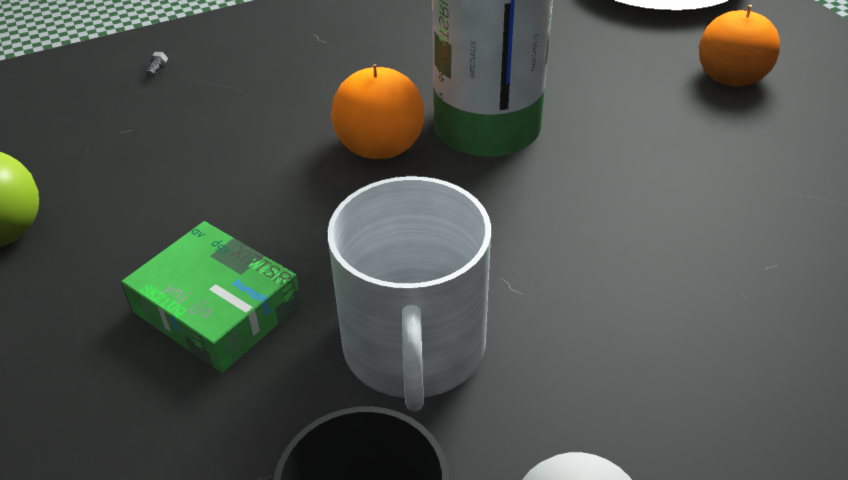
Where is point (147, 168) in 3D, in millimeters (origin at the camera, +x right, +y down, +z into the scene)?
(-216, -56, 668)

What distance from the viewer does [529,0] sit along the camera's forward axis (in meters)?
0.585

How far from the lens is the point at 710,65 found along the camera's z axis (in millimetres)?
714

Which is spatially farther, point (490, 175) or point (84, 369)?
point (490, 175)

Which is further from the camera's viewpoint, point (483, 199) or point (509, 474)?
point (483, 199)

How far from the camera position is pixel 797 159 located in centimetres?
66.0

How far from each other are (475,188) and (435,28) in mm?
121

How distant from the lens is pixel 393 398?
0.505 m

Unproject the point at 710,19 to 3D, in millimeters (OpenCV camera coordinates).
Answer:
(274, -211, 817)

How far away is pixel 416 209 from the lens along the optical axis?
518 millimetres

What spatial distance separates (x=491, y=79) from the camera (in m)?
0.621

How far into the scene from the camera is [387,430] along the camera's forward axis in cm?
40.3

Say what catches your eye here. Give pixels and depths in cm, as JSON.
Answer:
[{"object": "box", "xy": [212, 294], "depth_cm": 52.9}, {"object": "mug", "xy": [410, 251], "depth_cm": 54.3}]

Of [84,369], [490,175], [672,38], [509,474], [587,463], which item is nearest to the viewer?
[587,463]

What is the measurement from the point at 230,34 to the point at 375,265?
1.238 ft

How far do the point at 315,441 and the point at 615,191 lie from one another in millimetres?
334

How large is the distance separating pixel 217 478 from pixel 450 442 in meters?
0.130

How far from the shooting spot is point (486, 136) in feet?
2.155
